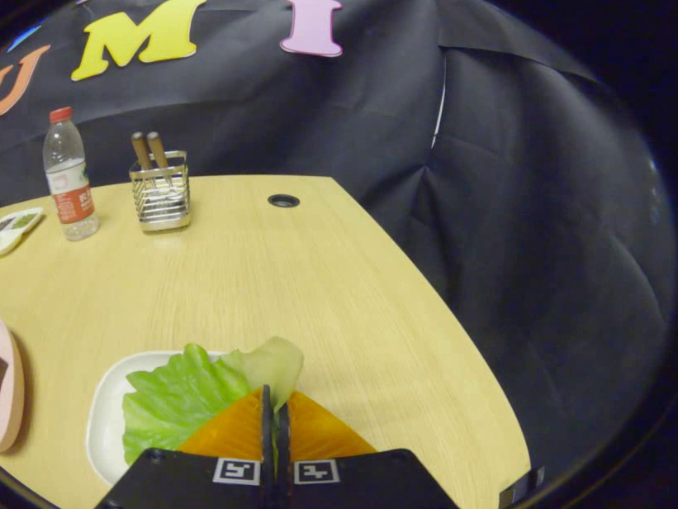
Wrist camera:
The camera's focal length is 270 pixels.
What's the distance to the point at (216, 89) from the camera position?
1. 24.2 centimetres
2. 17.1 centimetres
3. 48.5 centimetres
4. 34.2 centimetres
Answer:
3
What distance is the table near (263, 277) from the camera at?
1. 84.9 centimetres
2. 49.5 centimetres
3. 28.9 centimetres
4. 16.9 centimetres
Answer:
3
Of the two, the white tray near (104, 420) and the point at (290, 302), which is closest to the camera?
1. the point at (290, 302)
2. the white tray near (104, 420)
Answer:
2
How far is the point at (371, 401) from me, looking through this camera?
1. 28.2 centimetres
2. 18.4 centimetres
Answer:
2
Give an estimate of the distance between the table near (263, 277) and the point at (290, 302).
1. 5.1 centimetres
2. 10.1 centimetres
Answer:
1
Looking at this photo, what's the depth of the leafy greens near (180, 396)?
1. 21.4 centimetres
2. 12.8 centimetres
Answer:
2
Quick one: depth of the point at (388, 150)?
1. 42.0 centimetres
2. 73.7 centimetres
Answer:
2
